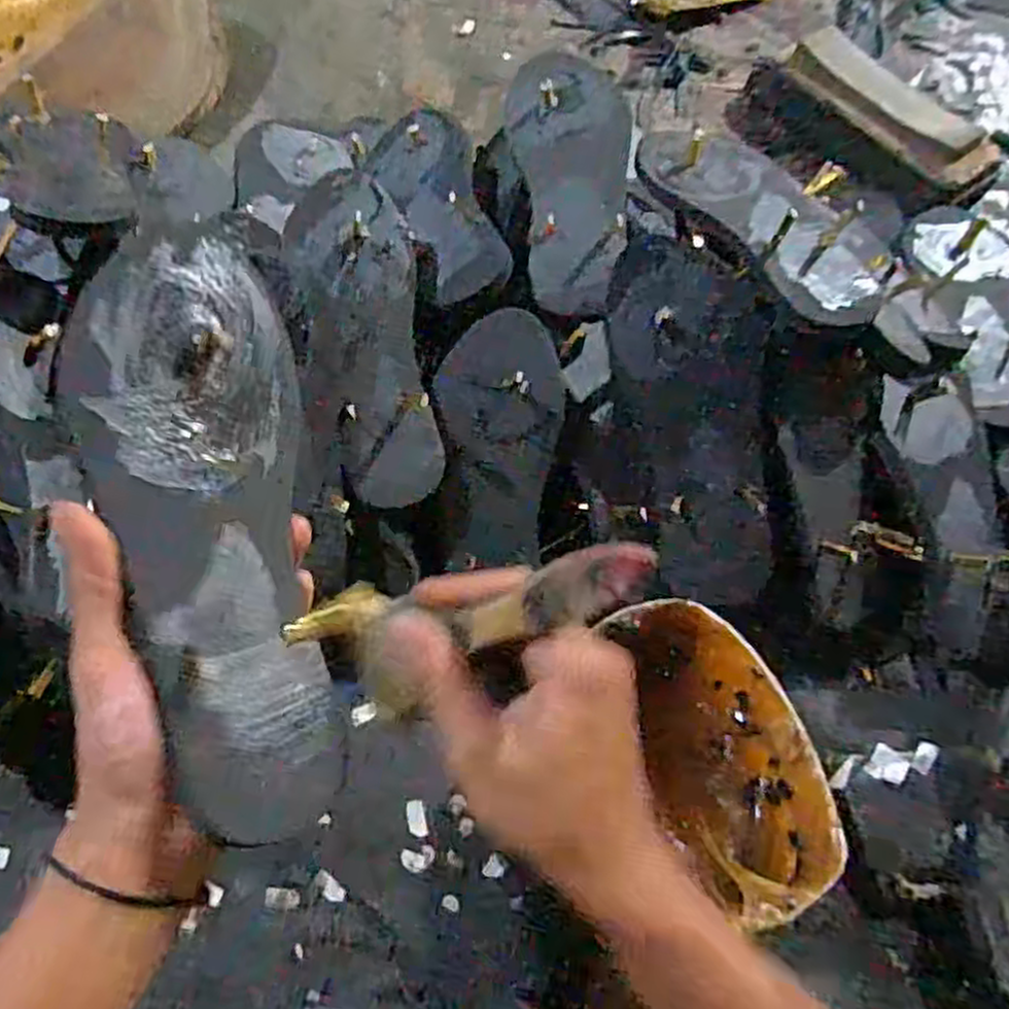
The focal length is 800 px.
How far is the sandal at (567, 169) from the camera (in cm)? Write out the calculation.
Opposite edges: (567, 51), (567, 318)
Physical size ~ 20.2 cm
Apparent size = 318 - 51 = 267 px
Depth = focal length * physical size / apparent size = 800 * 20.2 / 267 = 60.5 cm
